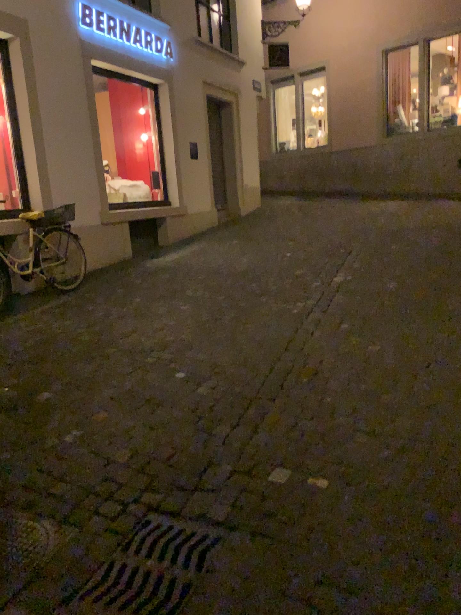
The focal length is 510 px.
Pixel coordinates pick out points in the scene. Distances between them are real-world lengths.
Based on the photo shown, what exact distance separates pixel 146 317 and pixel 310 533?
9.94ft

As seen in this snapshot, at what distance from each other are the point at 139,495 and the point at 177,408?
80 cm

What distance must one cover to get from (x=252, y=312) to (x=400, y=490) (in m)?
2.72

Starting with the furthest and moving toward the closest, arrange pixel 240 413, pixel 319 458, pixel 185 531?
pixel 240 413 → pixel 319 458 → pixel 185 531

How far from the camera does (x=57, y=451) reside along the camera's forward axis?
2635mm

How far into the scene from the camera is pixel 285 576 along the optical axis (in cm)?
173

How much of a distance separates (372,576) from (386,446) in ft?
2.58

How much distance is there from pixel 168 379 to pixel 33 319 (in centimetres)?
196

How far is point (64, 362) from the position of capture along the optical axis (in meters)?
3.75

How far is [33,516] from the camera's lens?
7.19 ft

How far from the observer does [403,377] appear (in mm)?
3076

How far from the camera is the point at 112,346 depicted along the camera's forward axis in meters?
4.02

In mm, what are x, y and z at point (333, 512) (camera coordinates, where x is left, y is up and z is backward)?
(-414, -837, -2014)

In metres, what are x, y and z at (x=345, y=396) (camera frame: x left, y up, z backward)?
(-0.67, -0.55, -2.94)

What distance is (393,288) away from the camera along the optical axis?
498 cm

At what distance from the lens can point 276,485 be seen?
2238 millimetres

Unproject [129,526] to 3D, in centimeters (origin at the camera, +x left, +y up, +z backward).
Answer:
(41, -93, -210)

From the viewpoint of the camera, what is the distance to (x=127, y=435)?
9.06 feet

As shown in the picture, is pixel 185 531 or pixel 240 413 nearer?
pixel 185 531

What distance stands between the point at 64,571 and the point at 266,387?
1659 millimetres

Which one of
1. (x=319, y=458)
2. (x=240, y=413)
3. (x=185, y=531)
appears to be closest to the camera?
(x=185, y=531)

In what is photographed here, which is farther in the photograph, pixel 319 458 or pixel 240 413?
pixel 240 413
